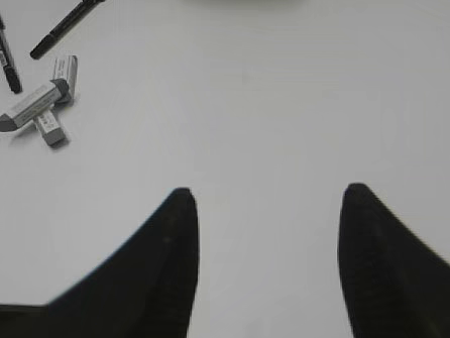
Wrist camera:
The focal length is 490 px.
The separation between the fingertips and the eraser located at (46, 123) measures 35.5cm.
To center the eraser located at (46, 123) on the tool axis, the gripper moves 18.4cm to the left and 10.2cm down.
